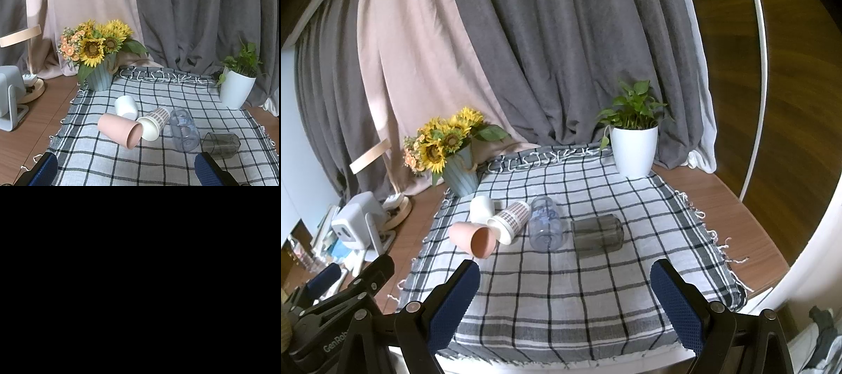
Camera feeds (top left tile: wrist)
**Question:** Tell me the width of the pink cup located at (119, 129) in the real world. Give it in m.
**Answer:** 0.066 metres, roughly.

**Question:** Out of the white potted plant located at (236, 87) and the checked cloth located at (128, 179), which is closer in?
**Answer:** The checked cloth sits closer.

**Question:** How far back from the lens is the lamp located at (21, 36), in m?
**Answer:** 0.445 metres from the camera.

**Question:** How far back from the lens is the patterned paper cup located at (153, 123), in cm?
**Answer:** 41.1 centimetres or so.

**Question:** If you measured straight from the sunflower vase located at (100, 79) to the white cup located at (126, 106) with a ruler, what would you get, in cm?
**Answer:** Approximately 19.9 centimetres.

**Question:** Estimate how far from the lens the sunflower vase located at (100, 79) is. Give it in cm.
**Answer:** It's about 61.8 centimetres away.

